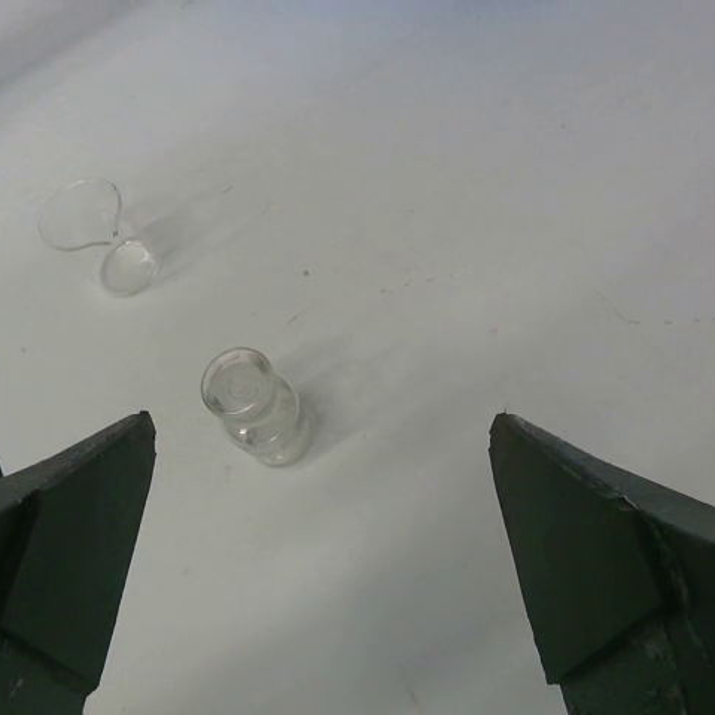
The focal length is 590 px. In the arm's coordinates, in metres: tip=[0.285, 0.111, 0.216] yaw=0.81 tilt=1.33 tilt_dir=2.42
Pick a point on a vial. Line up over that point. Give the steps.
Vial: at (261, 413)
Going straight down, the gripper lands at: (374, 543)
Error right in the image ≈ -0.050 m
Error up in the image ≈ 0.052 m
Image right, in the arm's axes = (cos(yaw), sin(yaw)) = (cos(0.81), sin(0.81)) = (0.689, 0.724)
Image up, in the arm's axes = (-sin(yaw), cos(yaw)) = (-0.724, 0.689)
Move = error right * image right + error up * image up = -0.050 * (0.689, 0.724) + 0.052 * (-0.724, 0.689) = (-0.072, 0.000) m
Goal = tip + move = (0.285, 0.111) + (-0.072, 0.000) = (0.213, 0.111) m
Length of the move = sqrt((-0.072)^2 + 0.000^2) = 0.072 m
Lined up to begin with (within 0.02 m)? 0.072 >= 0.02, so no
